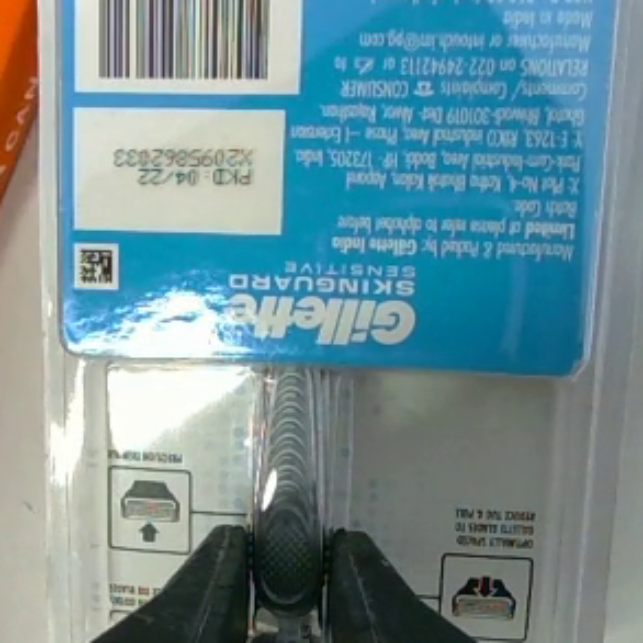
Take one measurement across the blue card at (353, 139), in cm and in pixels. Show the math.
Real size ≈ 8.3 cm
Endpoints: (47, 139), (604, 139)
Size in pixels = 604 - 47 = 557 px
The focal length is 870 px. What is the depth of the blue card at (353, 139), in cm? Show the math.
Distance from the camera = focal length * real size / size in pixels = 870 * 8.3 / 557 = 13.0 cm
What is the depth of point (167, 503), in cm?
16.4
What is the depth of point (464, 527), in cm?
16.3
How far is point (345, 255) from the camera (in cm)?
13.1
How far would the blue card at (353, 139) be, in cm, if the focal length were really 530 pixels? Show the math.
Distance from the camera = focal length * real size / size in pixels = 530 * 8.3 / 557 = 7.9 cm
